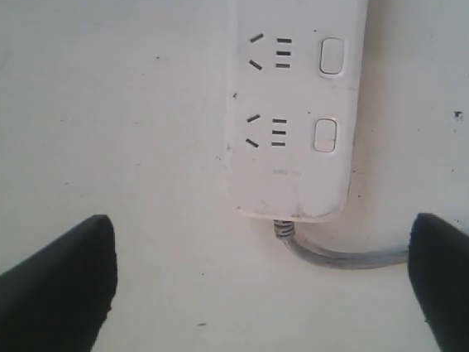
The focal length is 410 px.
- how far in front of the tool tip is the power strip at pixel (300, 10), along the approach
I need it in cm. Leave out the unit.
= 11.3
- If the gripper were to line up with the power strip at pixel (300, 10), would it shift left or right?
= right
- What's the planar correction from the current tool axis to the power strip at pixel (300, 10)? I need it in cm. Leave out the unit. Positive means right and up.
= [2.0, 5.8]
